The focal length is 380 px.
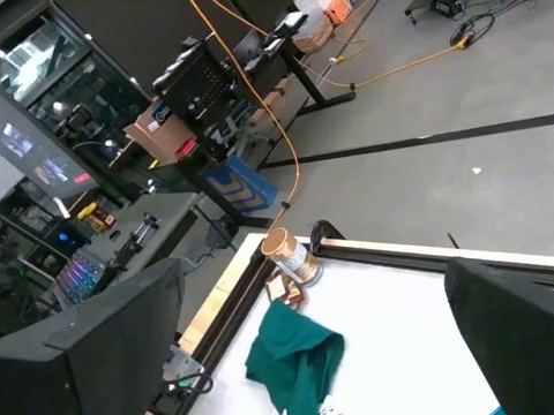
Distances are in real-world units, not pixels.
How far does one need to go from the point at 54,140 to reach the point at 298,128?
3.116 metres

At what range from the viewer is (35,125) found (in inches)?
33.05

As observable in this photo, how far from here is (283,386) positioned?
1.816 ft

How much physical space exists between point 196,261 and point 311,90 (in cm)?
195.5

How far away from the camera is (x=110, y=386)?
0.234 ft

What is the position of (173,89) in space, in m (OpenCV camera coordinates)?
(-0.634, -0.727, 2.314)

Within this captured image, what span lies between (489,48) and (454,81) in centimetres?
33.6

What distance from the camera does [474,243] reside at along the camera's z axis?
1.610 meters

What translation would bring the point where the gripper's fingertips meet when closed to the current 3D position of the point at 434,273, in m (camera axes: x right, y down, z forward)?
(0.218, 0.078, 0.435)

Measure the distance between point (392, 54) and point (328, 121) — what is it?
892 mm

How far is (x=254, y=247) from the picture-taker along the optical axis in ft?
3.055

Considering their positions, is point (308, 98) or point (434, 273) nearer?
point (434, 273)

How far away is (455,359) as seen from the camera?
0.446 meters

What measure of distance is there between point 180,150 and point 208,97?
1.288 ft

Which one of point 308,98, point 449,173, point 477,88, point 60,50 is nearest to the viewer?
point 449,173

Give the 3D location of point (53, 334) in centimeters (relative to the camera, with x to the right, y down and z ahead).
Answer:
(-3.8, 2.2, 6.3)

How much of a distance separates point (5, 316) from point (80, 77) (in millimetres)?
3403

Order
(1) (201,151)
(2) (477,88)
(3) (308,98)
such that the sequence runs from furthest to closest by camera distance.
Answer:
(3) (308,98) > (1) (201,151) > (2) (477,88)

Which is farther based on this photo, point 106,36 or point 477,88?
point 106,36

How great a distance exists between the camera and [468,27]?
2.944 meters

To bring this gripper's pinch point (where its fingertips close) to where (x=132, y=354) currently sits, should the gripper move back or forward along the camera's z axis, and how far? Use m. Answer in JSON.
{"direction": "back", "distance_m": 0.030}

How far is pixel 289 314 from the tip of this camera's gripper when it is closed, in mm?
553

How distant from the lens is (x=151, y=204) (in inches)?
49.39

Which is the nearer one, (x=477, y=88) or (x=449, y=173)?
(x=449, y=173)

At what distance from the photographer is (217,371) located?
716mm

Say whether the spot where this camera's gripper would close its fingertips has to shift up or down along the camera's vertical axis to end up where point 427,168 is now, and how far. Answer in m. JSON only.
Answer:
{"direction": "up", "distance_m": 0.242}

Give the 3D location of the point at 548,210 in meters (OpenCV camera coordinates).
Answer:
(1.102, 0.012, 1.490)
